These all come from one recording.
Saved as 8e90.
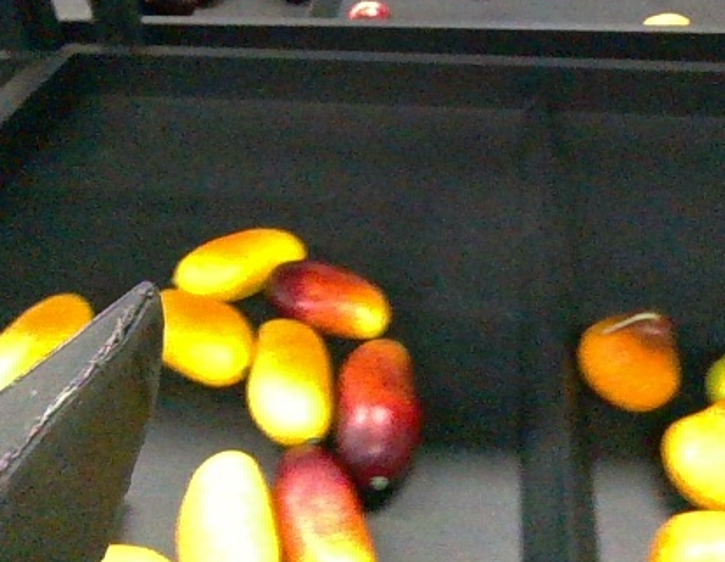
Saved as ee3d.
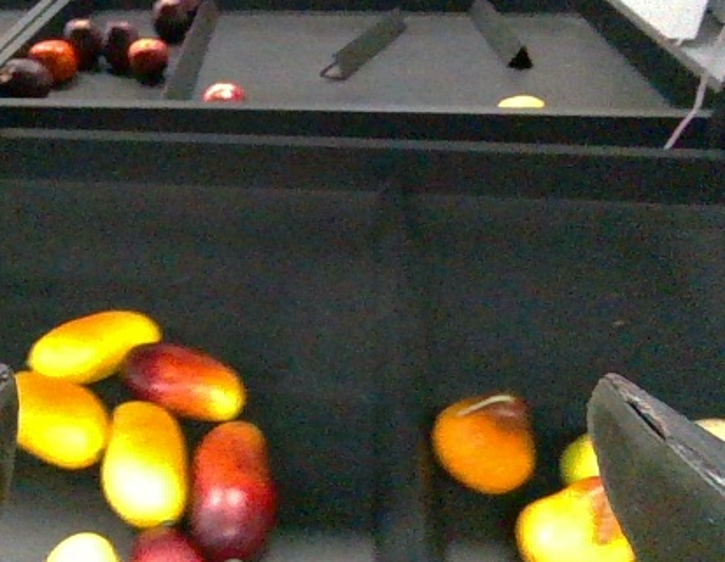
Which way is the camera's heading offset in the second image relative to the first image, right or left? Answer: Right
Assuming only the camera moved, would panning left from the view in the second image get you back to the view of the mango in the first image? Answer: Yes
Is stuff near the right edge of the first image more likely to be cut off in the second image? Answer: No
